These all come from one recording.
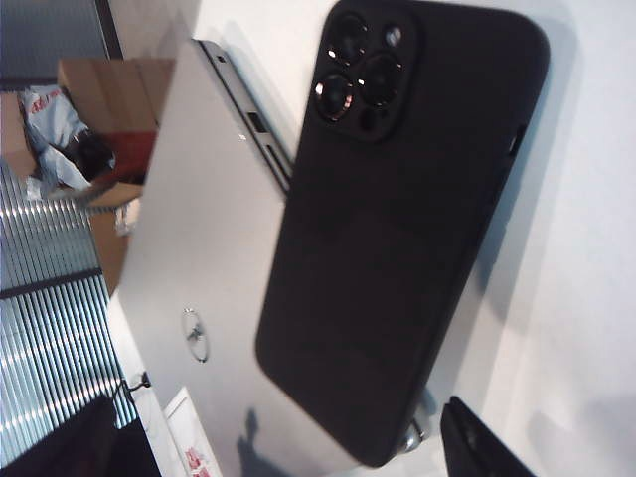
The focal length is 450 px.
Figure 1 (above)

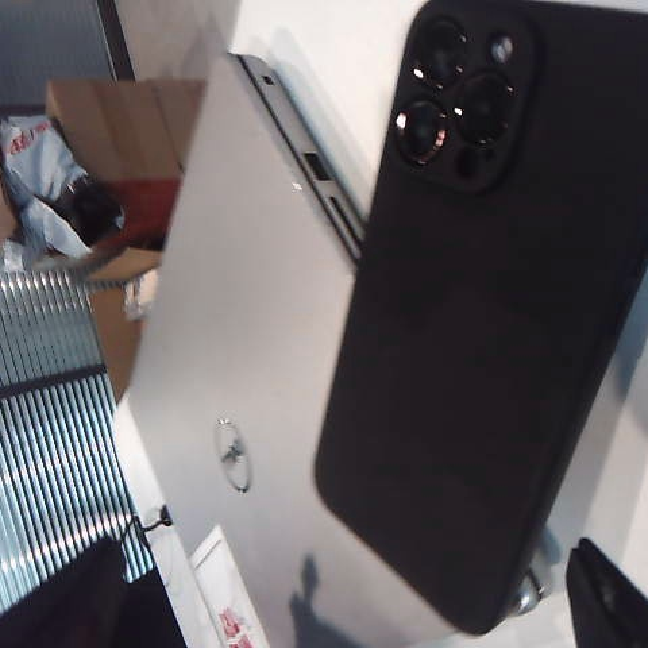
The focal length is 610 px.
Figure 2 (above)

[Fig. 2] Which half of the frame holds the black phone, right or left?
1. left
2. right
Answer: 2
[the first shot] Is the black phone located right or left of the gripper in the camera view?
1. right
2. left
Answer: 1
